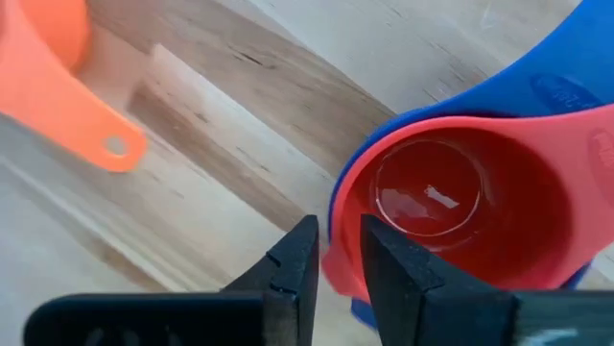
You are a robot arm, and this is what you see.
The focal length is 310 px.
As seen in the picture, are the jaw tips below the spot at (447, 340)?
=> No.
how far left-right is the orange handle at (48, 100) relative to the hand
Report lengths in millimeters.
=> That's 125 millimeters to the left.
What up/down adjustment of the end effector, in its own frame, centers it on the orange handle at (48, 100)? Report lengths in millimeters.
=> Move 38 millimeters up.
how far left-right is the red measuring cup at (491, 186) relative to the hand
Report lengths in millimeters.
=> That's 61 millimeters to the right.
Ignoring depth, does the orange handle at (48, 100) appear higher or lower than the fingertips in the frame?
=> In the frame, the orange handle at (48, 100) appears higher than the fingertips.
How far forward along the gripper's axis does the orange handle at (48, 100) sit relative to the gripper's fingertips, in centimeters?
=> That'd be 4.1 centimeters.
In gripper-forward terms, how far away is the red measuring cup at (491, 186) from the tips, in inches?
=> About 0.8 inches, forward only.
